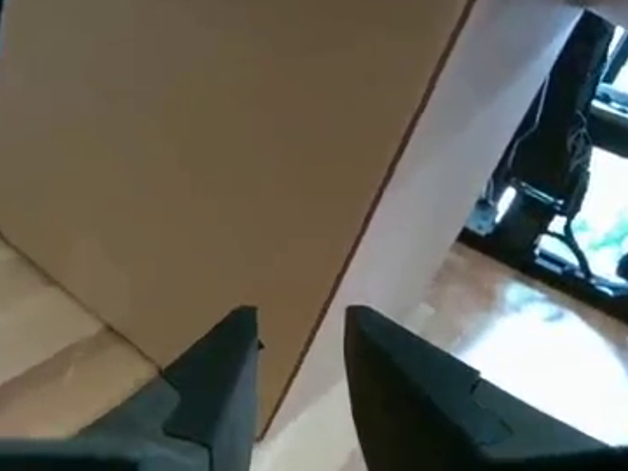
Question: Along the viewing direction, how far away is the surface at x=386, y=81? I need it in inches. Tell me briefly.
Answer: The distance from the camera to the surface at x=386, y=81 is 8.8 inches.

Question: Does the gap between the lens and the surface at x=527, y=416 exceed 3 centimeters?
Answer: yes

